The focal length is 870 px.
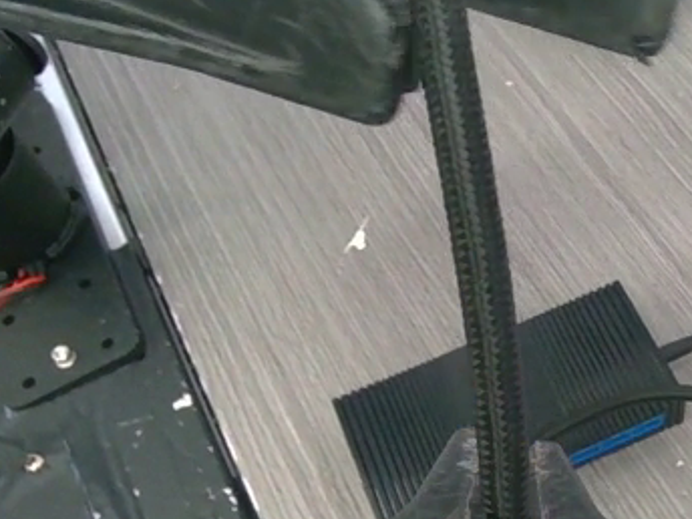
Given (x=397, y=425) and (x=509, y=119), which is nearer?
(x=397, y=425)

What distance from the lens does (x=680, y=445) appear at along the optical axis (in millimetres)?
356

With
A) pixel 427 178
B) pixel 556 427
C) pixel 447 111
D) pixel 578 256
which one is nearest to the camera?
pixel 447 111

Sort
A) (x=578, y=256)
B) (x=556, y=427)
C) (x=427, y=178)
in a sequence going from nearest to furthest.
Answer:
(x=556, y=427) → (x=578, y=256) → (x=427, y=178)

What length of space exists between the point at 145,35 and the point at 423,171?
35.9cm

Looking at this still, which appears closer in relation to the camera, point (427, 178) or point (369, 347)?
point (369, 347)

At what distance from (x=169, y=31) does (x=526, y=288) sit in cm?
32.3

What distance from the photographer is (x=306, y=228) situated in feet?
1.542

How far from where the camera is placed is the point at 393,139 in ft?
1.604

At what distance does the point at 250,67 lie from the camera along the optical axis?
0.366ft

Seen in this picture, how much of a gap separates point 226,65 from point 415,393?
278 millimetres

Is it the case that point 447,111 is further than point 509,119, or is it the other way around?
point 509,119

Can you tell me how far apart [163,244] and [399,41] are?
1.316 ft

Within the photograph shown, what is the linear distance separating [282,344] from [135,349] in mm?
70

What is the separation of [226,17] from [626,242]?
0.343 m

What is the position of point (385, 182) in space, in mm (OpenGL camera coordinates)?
(23, 40, -475)

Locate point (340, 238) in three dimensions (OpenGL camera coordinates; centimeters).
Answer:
(-0.1, 1.0, -46.1)

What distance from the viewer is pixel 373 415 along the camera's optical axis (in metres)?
0.374

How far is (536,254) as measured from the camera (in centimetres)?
42.8

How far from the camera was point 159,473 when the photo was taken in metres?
0.412

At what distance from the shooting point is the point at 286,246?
46.7 cm

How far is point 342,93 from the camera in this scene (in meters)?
0.104

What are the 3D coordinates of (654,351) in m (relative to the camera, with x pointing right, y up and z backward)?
(0.133, -0.039, -0.359)
